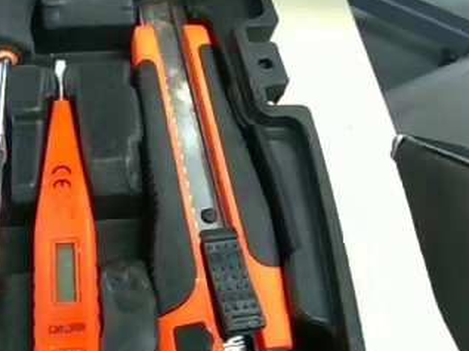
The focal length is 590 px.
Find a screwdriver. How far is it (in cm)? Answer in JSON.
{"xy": [67, 320], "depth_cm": 15.0}
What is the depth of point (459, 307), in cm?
8.2
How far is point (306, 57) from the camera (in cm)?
23.3
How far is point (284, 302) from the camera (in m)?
0.159
